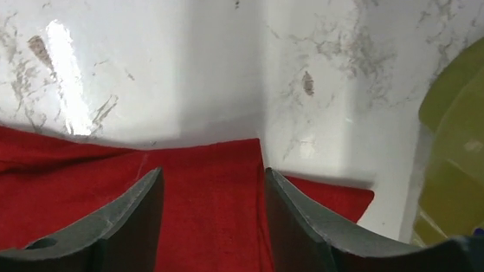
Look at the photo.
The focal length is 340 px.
Forward gap along the gripper's axis between gripper tips and the red cloth at (16, 186)?

Around 0.9 centimetres.

In the left-right direction, how far is the red cloth at (16, 186) from the fingers?

10.0 centimetres to the left.

